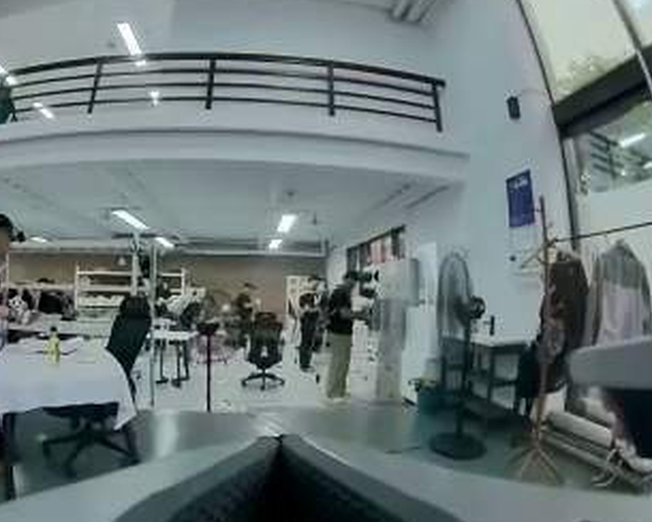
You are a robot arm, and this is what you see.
Kindly provide the distance between the surface at column 507, row 354 and the surface at column 479, row 127.
=> 2.23 metres
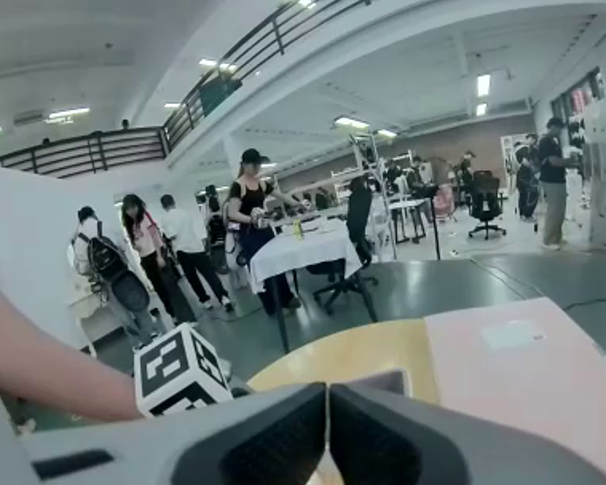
Kindly provide the distance between the surface at column 131, row 177 and the surface at column 211, row 145.
=> 1.95 metres
